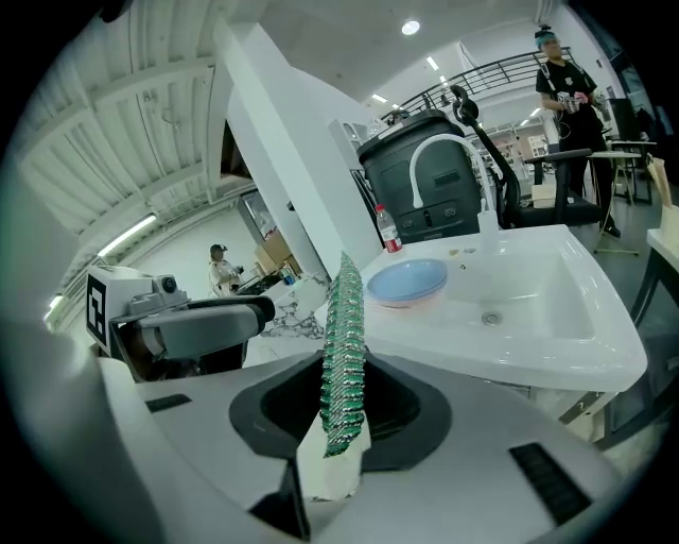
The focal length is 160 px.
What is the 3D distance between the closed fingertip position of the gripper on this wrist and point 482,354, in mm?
281

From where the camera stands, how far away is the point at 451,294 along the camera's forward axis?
0.361 metres

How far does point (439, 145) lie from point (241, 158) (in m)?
3.052

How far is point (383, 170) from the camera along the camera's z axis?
0.765 m

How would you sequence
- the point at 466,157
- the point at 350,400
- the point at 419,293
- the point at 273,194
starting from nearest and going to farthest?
the point at 350,400 → the point at 419,293 → the point at 466,157 → the point at 273,194

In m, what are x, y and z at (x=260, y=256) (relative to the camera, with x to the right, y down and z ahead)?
(-0.958, -0.187, 1.766)

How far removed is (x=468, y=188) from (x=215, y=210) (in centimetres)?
452.3

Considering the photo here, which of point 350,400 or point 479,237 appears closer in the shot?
point 350,400

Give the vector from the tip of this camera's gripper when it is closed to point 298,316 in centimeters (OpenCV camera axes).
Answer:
(-22.9, 18.6, 73.8)

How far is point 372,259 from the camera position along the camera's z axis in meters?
0.776

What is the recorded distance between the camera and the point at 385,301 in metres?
0.430

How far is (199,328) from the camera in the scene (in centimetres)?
8.0

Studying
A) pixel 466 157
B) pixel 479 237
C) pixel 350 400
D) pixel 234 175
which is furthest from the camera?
pixel 234 175

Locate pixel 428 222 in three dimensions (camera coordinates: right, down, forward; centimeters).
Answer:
(45.7, -26.4, 76.8)

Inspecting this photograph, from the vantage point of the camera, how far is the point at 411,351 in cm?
29.0

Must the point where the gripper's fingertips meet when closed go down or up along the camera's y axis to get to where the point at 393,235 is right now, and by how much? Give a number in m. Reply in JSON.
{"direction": "up", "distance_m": 0.198}

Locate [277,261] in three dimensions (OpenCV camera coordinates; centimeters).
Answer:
(-66.0, -10.9, 157.8)

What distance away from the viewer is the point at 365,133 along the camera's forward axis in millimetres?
1751

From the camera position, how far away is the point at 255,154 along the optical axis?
4.181 ft

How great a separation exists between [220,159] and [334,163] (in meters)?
2.517

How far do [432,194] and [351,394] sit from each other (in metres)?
0.881

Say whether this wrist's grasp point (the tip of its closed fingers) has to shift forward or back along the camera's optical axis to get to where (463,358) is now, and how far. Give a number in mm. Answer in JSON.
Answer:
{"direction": "forward", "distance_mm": 113}

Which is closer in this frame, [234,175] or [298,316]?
[298,316]

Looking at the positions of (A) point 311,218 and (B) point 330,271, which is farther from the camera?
(B) point 330,271

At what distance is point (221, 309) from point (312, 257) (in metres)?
1.519

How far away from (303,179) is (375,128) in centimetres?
48.4

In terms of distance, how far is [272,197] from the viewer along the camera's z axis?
1400mm
